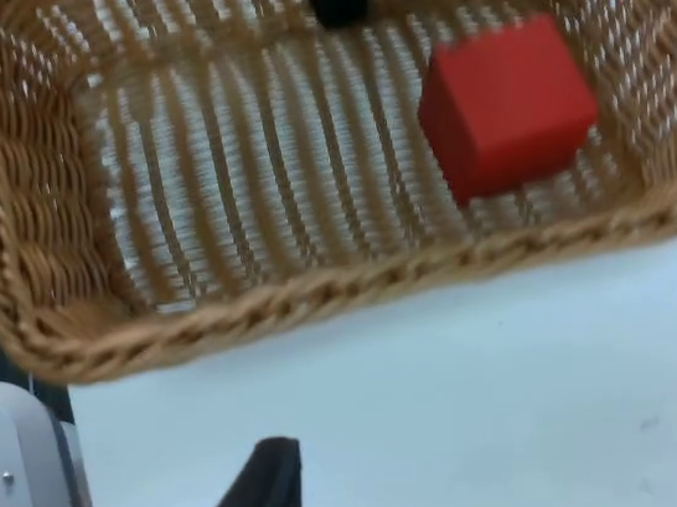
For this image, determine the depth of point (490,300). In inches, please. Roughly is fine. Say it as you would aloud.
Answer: eighteen inches
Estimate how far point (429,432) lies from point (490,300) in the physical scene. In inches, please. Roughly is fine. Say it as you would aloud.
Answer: four inches
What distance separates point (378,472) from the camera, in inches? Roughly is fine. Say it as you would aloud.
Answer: sixteen inches
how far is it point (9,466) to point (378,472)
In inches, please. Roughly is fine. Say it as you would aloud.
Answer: fifteen inches
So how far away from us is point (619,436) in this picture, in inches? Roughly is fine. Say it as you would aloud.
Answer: seventeen inches
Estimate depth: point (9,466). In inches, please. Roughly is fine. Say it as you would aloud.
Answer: twenty-six inches
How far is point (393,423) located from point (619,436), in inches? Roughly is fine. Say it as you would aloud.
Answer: five inches
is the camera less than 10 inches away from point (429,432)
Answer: no
